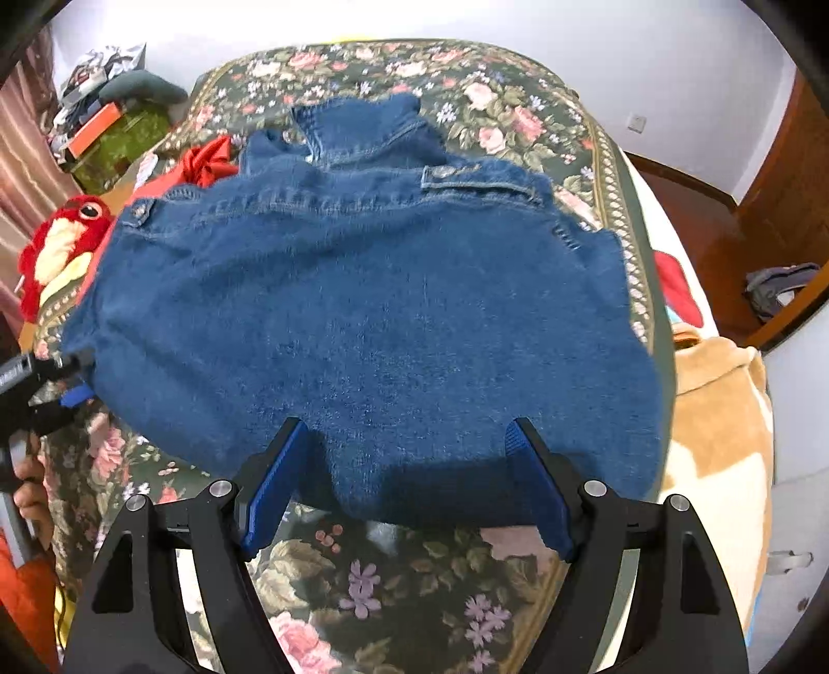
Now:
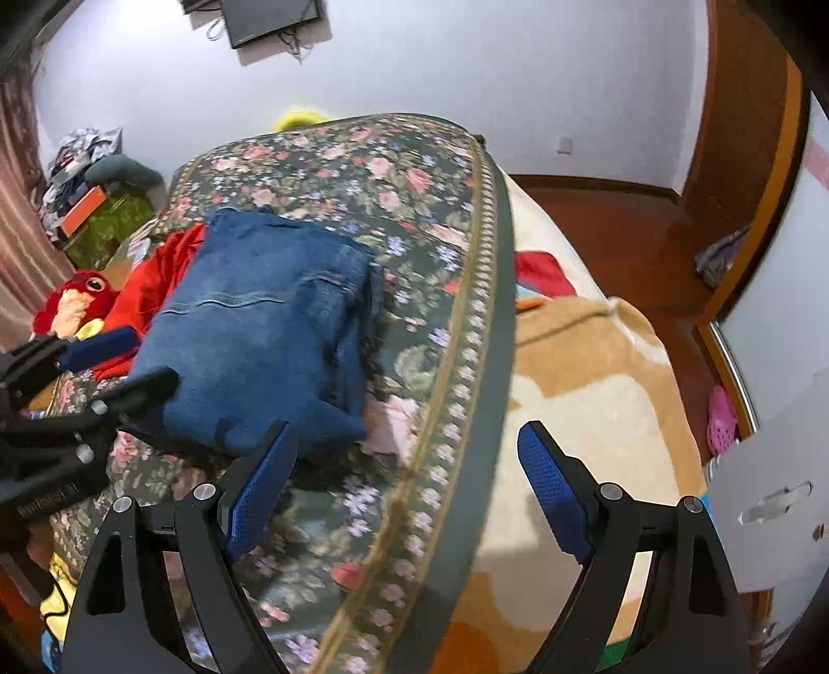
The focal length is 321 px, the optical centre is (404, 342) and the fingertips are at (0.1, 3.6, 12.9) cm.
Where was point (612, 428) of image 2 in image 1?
[739, 518]
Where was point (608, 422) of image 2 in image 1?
[738, 511]
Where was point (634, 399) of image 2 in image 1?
[760, 485]
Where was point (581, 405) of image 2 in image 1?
[724, 489]
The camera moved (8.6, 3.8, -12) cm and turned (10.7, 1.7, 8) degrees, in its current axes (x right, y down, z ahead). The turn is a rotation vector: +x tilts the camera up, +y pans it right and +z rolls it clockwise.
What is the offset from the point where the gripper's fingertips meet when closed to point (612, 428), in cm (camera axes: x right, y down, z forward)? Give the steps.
Same point in image 1: (739, 518)
Lens distortion: too large to triangulate
Depth ≈ 20.4 cm
Right of the camera ≈ 16.1 cm
Down from the camera ≈ 6.6 cm
From the fingertips = (right, down, depth) - fingertips = (16.1, 6.6, 20.4) - (0.1, 3.6, 12.9) = (16.0, 3.0, 7.5) cm
Is that point where the fingertips would close? no
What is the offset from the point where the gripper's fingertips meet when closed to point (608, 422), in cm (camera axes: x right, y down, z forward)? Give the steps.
Same point in image 1: (738, 511)
Lens distortion: too large to triangulate
Depth ≈ 20.7 cm
Right of the camera ≈ 15.8 cm
Down from the camera ≈ 6.2 cm
From the fingertips = (right, down, depth) - fingertips = (15.8, 6.2, 20.7) - (0.1, 3.6, 12.9) = (15.7, 2.6, 7.8) cm
Is that point where the fingertips would close? no
